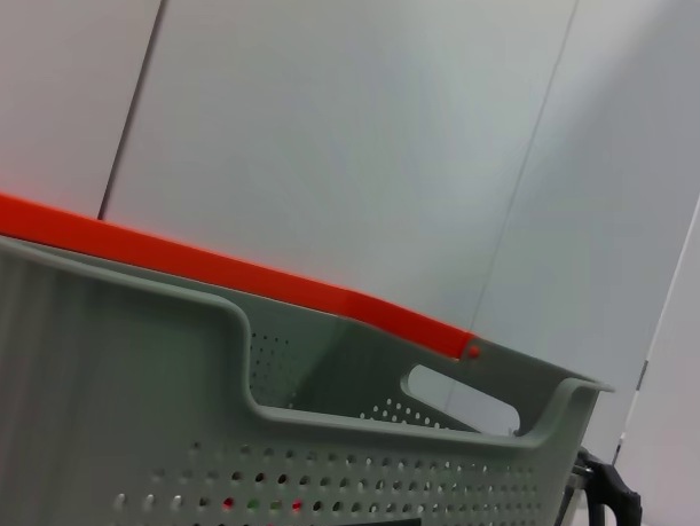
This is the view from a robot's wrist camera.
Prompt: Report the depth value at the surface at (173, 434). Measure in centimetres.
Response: 24.2 centimetres

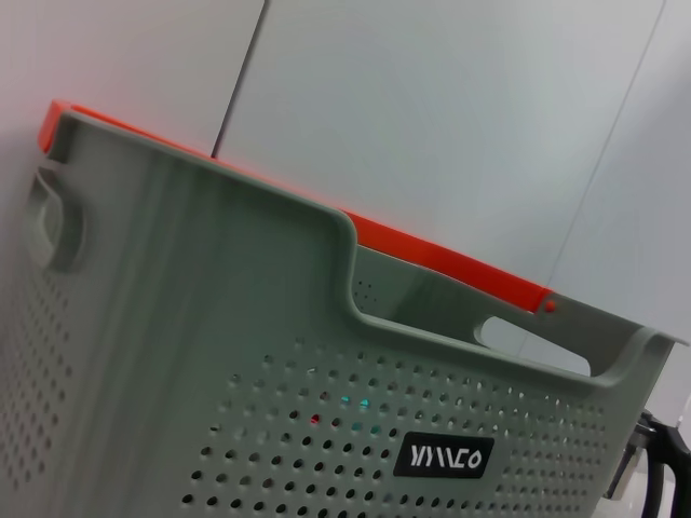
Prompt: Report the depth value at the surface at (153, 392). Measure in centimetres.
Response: 24.5 centimetres

